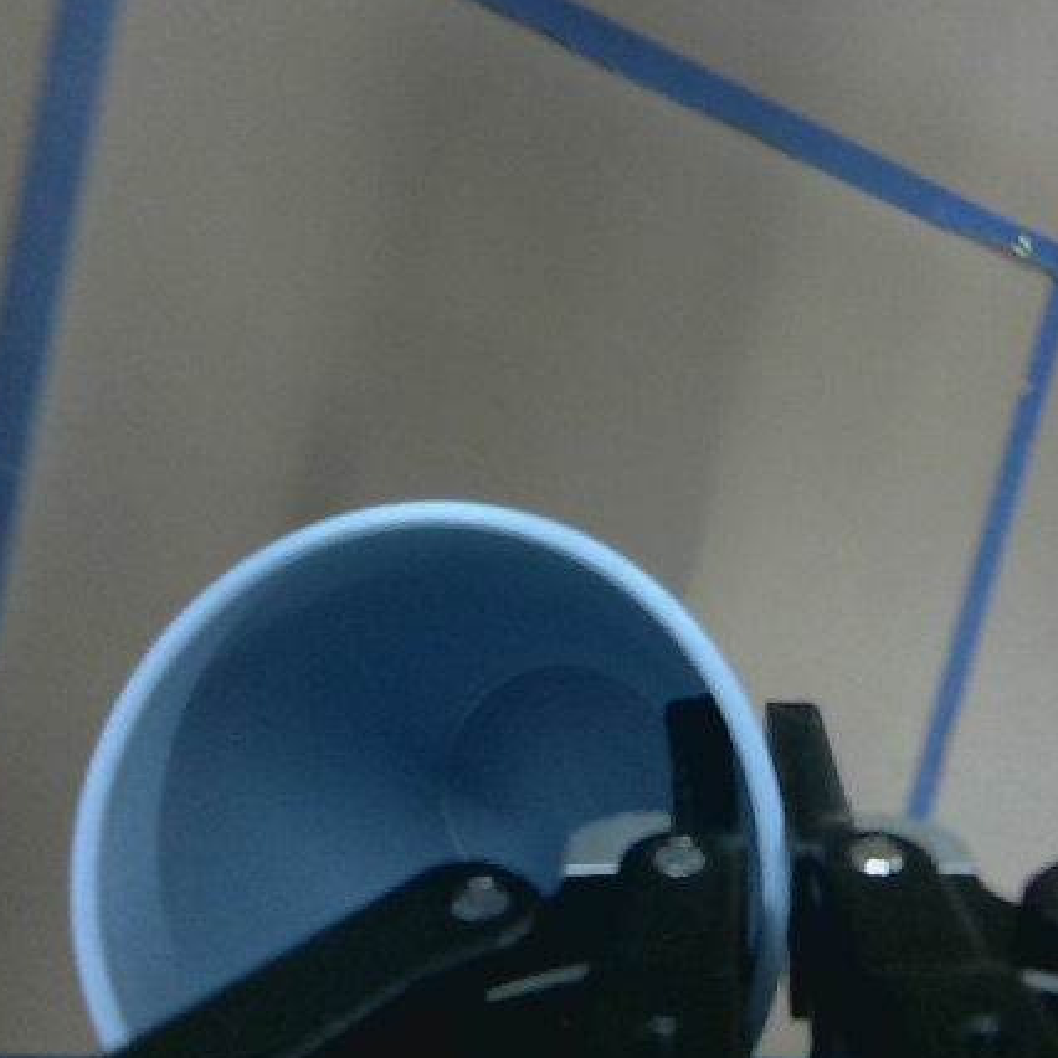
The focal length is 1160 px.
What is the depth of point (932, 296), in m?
0.309
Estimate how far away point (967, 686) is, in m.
0.347
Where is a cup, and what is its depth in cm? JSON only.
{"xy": [413, 686], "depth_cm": 20.4}
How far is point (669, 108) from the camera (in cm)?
25.8
